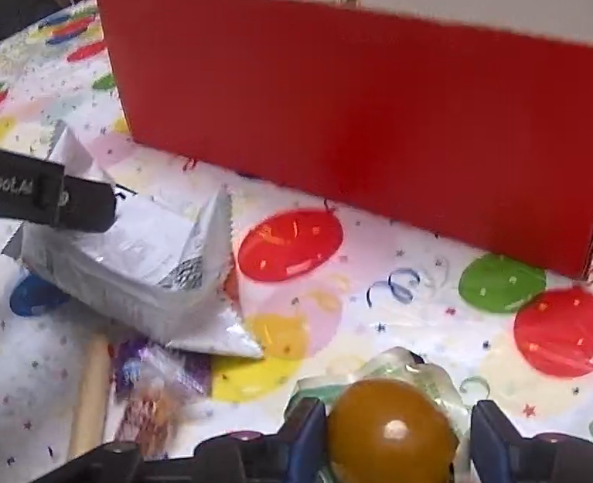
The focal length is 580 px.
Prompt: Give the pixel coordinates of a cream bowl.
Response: No cream bowl in view, so I can't say.

Prompt: Camera distance of the beige stick @ column 90, row 407 (centimeters)?
Response: ~20.2 centimeters

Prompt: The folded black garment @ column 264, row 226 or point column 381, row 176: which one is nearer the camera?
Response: I can't answer that: there isn't a folded black garment in the photo.

